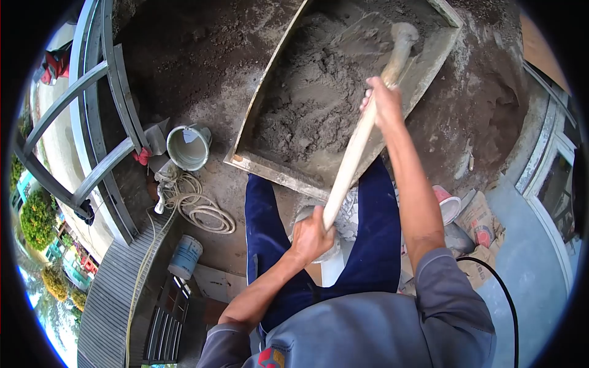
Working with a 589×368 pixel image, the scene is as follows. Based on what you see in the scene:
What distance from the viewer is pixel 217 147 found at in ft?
3.129

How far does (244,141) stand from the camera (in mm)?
774

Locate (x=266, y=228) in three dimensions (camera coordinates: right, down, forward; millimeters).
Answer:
(-121, 136, 669)

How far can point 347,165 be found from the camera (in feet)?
1.284

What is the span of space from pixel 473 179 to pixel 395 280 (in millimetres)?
1205

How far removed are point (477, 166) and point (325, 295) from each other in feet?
4.557

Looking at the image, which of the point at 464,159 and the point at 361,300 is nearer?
the point at 361,300

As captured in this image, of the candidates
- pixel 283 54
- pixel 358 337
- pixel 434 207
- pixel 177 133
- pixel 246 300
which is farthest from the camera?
pixel 177 133

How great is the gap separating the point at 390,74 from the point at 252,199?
0.701 m

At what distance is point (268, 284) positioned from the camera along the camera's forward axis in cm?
38.0

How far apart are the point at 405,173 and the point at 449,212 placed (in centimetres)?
109.7

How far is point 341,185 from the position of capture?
0.396 m

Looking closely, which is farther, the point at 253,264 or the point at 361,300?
the point at 253,264

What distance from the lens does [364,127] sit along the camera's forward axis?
0.366m

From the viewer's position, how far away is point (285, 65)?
22.29 inches

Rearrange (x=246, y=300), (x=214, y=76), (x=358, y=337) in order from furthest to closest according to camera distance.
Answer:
1. (x=214, y=76)
2. (x=246, y=300)
3. (x=358, y=337)

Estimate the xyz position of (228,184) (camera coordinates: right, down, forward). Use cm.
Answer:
(-44.0, -4.5, 111.7)

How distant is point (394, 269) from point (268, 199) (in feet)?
1.951

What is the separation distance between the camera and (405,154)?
323 millimetres

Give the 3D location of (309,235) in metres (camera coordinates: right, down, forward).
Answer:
(0.021, 0.095, 0.397)

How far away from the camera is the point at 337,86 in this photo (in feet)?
1.987

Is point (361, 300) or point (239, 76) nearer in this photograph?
point (361, 300)

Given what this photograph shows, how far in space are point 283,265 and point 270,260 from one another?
0.556 feet
